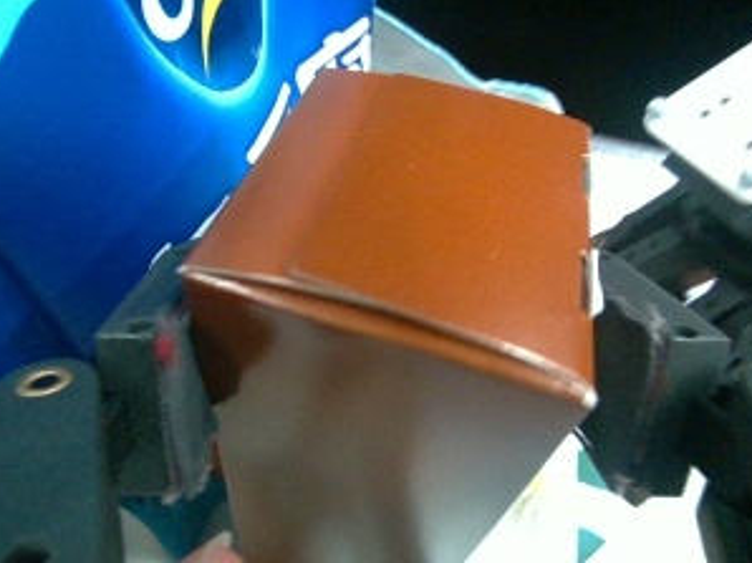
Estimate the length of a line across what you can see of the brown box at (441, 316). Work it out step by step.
True size ≈ 5.3 cm
Edge pixels: (193, 316), (589, 316)
Apparent size = 589 - 193 = 396 px
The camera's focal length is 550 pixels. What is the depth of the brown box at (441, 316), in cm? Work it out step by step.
Distance = focal length · true size / apparent size = 550 · 5.3 / 396 = 7.4 cm
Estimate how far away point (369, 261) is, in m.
0.073
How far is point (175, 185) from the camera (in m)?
0.107
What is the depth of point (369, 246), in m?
0.074
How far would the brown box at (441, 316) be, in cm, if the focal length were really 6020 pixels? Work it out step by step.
Distance = focal length · true size / apparent size = 6020 · 5.3 / 396 = 80.6 cm
